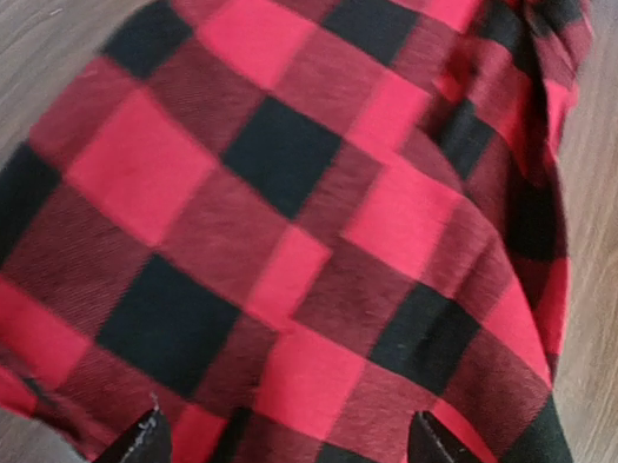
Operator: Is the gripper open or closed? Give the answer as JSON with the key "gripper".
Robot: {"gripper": "open"}
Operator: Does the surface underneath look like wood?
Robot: Yes, it has a brownish, wood-grain look.
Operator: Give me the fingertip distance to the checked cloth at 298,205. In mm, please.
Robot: 84 mm.
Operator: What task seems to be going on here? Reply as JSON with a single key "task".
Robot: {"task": "handling a piece of fabric, perhaps to pick it up, fold it or spread it out"}
